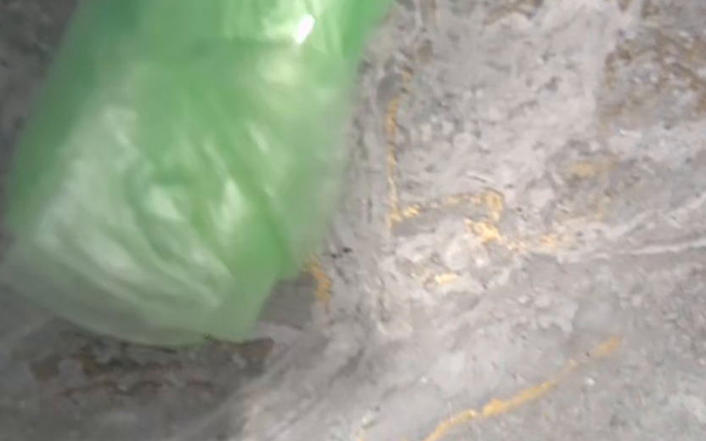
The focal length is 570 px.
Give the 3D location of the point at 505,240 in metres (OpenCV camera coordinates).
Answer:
(0.034, 0.004, 0.122)

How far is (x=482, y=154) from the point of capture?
11.7 cm

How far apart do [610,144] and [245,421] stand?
9.6cm

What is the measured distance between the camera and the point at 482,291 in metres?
0.124

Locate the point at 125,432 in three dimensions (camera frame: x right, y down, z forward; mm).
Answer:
(-44, 39, 111)

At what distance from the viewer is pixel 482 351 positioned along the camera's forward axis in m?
0.127

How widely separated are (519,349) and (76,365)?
0.304 ft

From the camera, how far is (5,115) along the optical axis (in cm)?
9.5

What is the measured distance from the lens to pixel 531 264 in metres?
0.126

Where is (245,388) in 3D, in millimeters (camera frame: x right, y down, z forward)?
(-21, 32, 115)

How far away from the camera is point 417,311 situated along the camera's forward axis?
12.1cm

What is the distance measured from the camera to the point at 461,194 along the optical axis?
4.63 inches

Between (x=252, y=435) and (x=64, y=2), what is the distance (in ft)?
0.262

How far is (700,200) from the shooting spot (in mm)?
134

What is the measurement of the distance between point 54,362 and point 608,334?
0.121 m

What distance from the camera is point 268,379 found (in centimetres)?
11.6
